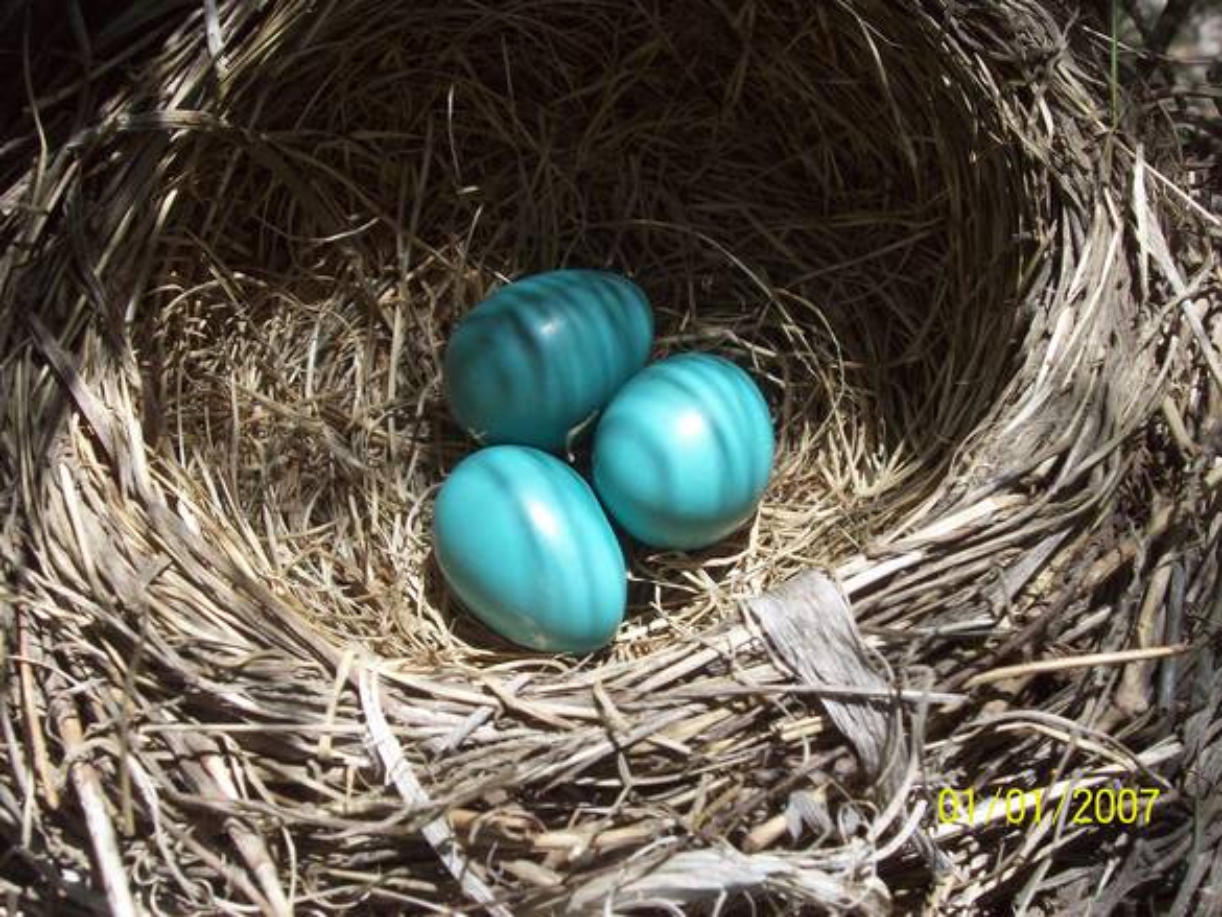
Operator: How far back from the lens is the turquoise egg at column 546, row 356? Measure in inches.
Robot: Approx. 9.6 inches
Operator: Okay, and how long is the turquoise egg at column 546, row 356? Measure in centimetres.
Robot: Approx. 2.8 centimetres
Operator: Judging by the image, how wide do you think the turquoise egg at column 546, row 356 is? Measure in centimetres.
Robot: Approx. 2.0 centimetres
